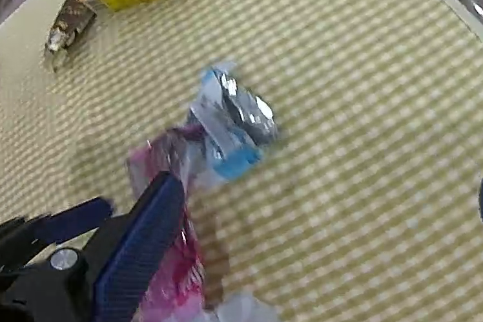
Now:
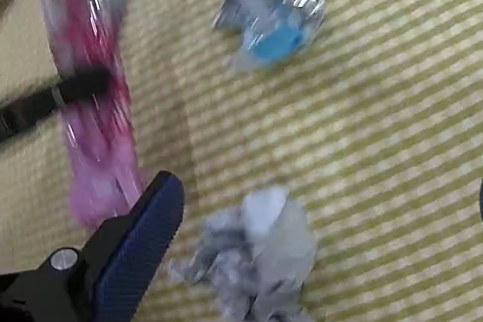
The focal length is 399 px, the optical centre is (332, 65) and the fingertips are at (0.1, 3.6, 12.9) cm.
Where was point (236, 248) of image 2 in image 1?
out of view
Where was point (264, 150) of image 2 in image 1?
[234, 253]
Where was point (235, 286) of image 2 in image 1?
out of view
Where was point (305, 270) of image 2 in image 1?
out of view
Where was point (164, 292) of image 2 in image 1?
out of view
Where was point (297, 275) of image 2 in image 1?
out of view
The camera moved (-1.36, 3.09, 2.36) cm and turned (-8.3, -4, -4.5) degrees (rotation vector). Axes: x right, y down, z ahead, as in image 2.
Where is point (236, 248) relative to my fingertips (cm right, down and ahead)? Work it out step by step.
In image 1: out of view, so can't triangulate
Depth by eye ~ 15.0 cm
Right of the camera ~ -4.0 cm
Down from the camera ~ 7.6 cm
From the fingertips = (right, down, depth) - fingertips = (-4.0, 7.6, 15.0) - (0.1, 3.6, 12.9) = (-4.1, 4.0, 2.1) cm
Between the fingers? no
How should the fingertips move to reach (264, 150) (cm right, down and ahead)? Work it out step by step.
In image 1: (234, 253)
Lens distortion: too large to triangulate
Depth by eye ~ 21.8 cm
Right of the camera = (x - centre x) * depth / focal length = (264 - 332) * 21.8 / 399 = -3.7 cm
Down from the camera = (y - centre y) * depth / focal length = (150 - 65) * 21.8 / 399 = 4.6 cm
From the fingertips = (right, down, depth) - fingertips = (-3.7, 4.6, 21.8) - (0.1, 3.6, 12.9) = (-3.8, 1.0, 8.9) cm
Between the fingers? no
